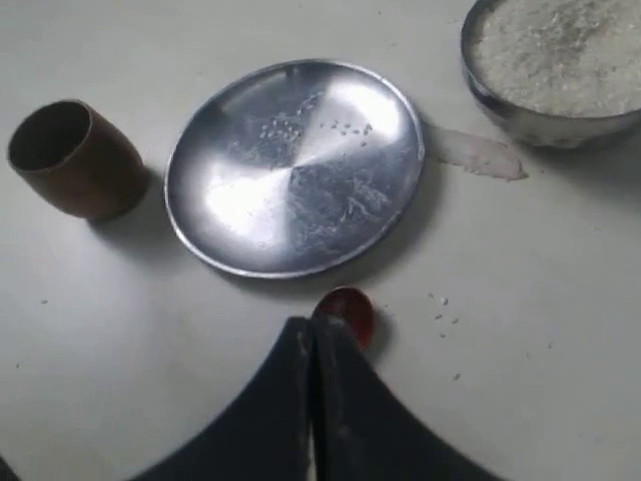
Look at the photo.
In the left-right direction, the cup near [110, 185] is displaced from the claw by 14.7 centimeters to the left.
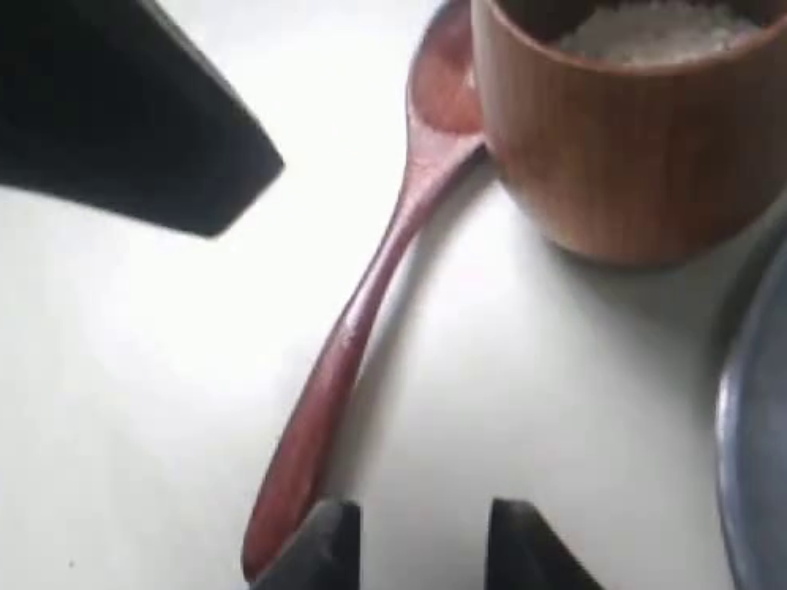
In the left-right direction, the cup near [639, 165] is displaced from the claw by 4.1 centimeters to the right.
